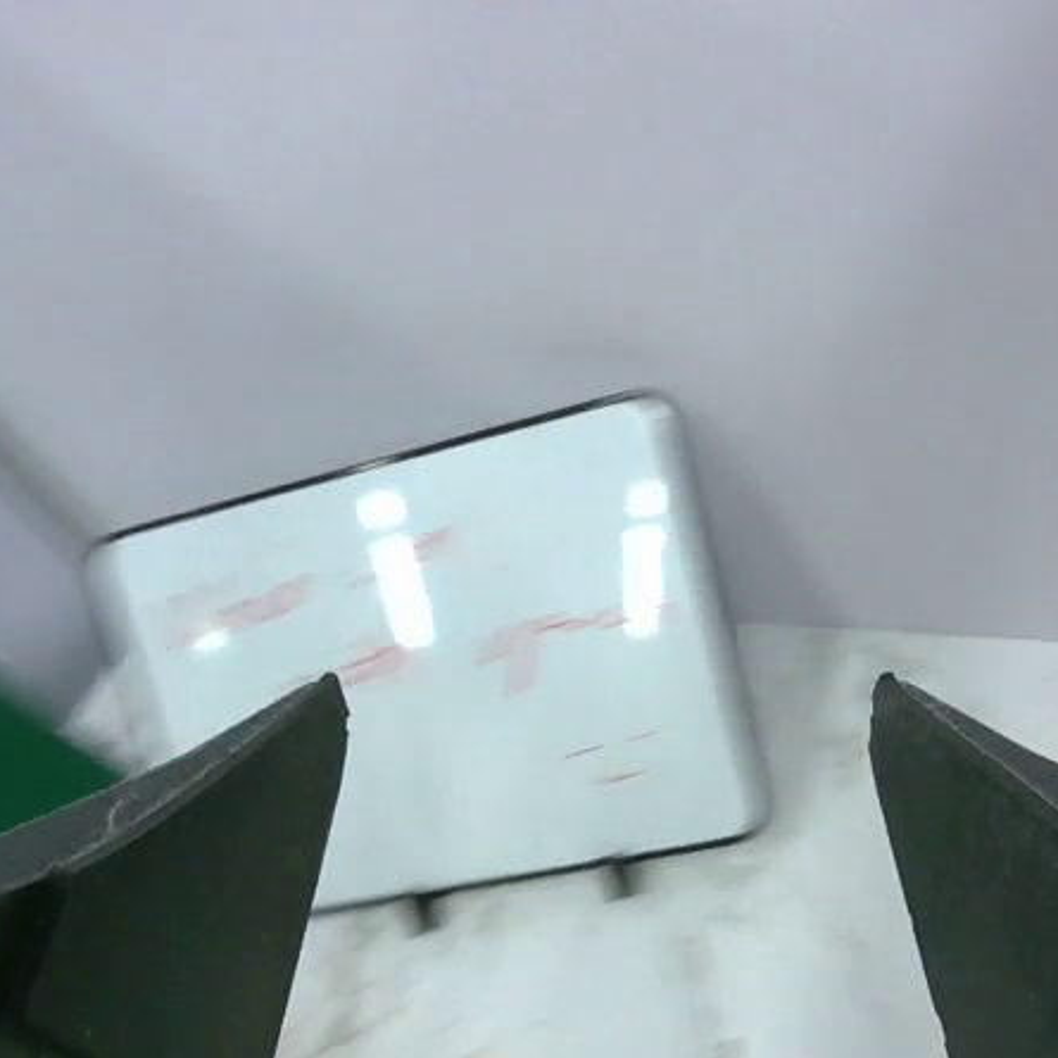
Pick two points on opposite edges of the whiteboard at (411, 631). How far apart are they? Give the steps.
Physical span ≈ 29.7 cm
Endpoints: (369, 461), (474, 886)
Apparent span = √((474 - 369)² + (886 - 461)²) = 438 px
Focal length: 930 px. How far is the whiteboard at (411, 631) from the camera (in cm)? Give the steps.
Depth = focal length · physical span / apparent span = 930 · 29.7 / 438 = 63.1 cm
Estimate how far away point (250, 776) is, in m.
0.11
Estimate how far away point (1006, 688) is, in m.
0.65
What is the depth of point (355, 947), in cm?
66.0
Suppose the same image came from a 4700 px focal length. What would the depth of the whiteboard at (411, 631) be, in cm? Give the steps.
Depth = focal length · physical span / apparent span = 4700 · 29.7 / 438 = 318.7 cm
